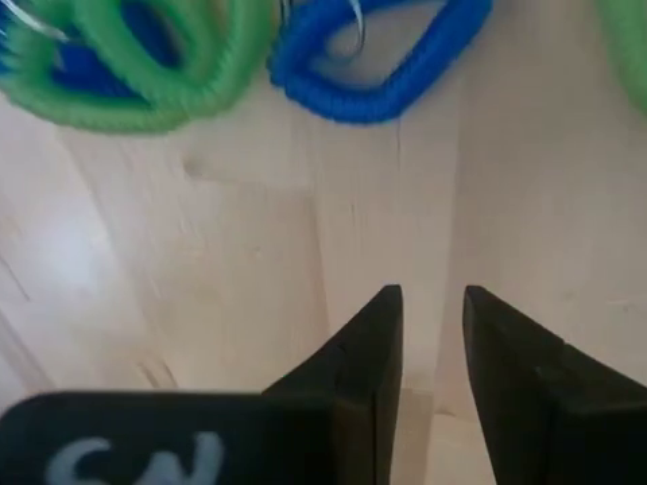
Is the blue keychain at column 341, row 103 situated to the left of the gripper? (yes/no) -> Yes.
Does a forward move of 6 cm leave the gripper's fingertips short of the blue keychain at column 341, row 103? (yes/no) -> No.
